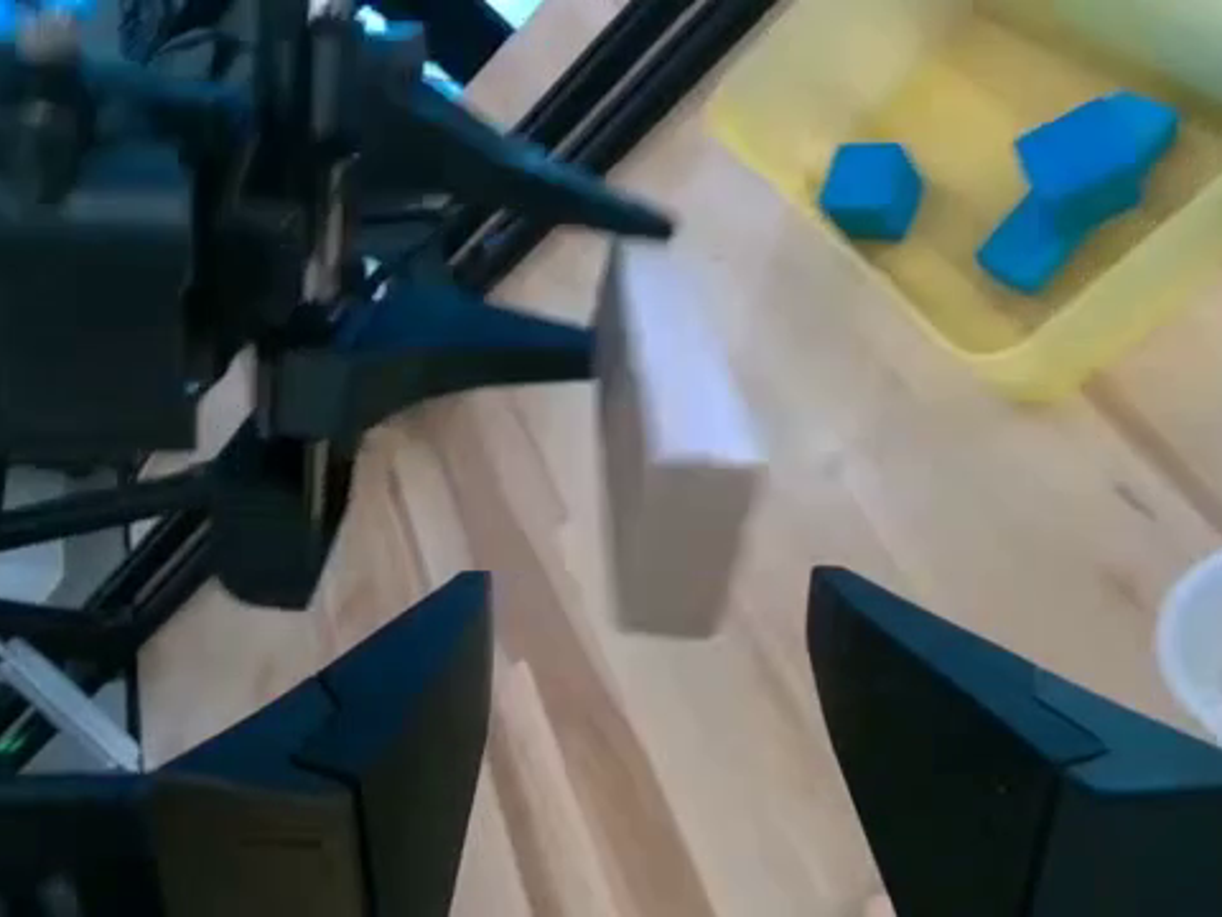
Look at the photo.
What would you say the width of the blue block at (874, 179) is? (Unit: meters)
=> 0.042m
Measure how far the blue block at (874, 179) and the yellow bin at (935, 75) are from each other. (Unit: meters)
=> 0.083m
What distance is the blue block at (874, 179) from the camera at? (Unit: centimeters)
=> 33.8cm
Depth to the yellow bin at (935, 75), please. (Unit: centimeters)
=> 37.5cm
